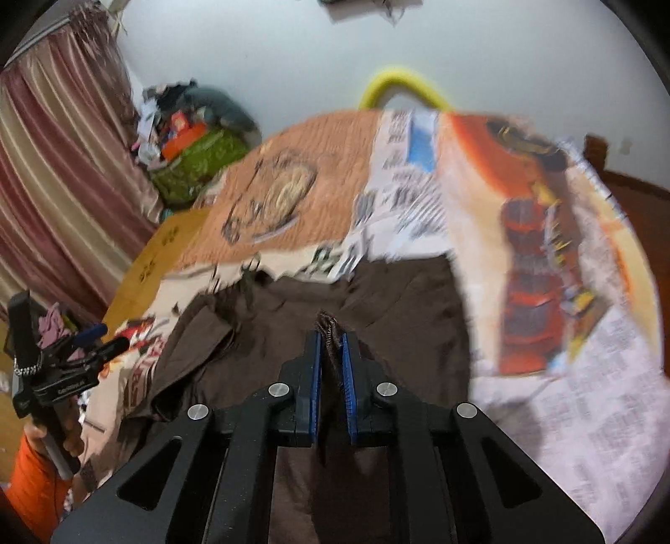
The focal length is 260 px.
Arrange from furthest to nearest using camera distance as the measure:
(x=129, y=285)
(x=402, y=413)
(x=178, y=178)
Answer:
(x=178, y=178), (x=129, y=285), (x=402, y=413)

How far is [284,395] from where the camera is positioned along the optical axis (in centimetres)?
7.4

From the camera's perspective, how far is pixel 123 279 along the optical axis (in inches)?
27.19

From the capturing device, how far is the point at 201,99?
1.06 meters

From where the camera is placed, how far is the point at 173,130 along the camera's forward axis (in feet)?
3.69

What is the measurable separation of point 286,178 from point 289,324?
348 mm

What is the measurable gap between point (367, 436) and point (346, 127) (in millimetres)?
554

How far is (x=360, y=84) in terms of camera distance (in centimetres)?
96.3

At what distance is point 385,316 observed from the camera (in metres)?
0.17

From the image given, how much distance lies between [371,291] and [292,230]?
0.22m

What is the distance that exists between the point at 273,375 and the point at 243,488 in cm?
13.9

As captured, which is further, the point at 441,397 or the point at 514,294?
the point at 514,294

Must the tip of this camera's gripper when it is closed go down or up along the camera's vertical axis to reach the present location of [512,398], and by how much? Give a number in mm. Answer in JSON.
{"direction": "down", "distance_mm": 35}

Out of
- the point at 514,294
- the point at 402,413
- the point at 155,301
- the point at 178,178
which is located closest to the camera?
the point at 402,413

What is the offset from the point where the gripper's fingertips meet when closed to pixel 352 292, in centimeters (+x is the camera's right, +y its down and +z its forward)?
(2.0, -2.5, 8.5)

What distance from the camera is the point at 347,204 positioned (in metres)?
0.34

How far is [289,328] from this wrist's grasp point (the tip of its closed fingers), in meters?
0.09

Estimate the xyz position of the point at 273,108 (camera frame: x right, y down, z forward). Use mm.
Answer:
(-301, -963, 1217)

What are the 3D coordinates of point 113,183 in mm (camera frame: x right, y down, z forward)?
(-1396, -624, 1173)

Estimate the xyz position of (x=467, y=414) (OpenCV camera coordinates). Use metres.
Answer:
(0.041, 0.040, 0.061)

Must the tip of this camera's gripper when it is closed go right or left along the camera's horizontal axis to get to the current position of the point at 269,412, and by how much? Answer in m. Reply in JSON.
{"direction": "left", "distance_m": 0.018}

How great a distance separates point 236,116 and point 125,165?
858 mm

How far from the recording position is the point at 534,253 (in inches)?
7.97

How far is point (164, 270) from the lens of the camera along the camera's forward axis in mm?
585

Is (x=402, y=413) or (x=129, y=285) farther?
(x=129, y=285)

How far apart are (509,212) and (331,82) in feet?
3.82

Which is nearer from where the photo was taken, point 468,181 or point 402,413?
point 402,413
